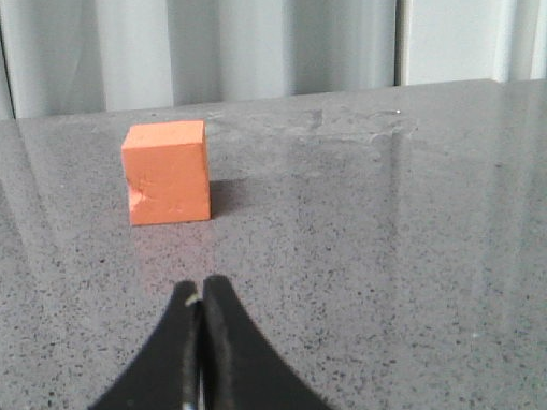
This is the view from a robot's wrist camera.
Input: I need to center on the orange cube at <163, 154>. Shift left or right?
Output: left
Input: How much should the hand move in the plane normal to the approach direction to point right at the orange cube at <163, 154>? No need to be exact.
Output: left by 3 cm and down by 5 cm
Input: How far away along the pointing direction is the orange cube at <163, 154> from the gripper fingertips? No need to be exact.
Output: ~26 cm
